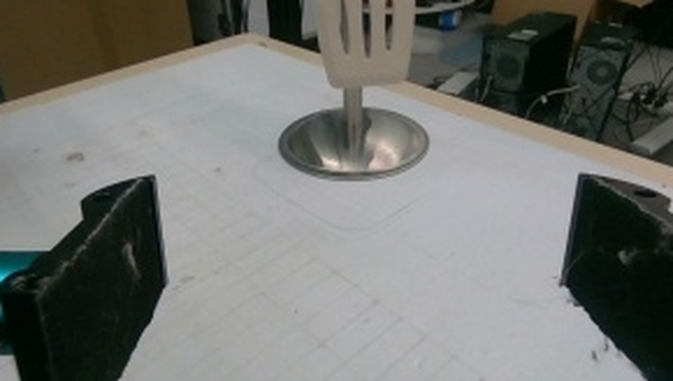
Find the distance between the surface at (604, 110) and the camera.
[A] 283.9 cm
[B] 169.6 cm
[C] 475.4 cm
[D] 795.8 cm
B
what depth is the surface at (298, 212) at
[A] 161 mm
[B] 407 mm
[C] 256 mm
B
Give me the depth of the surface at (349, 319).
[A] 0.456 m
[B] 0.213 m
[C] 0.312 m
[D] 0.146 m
C
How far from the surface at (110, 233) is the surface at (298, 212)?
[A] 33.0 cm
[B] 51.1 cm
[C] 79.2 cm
A
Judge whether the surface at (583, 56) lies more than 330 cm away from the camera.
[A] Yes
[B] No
B
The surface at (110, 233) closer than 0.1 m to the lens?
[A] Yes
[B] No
A
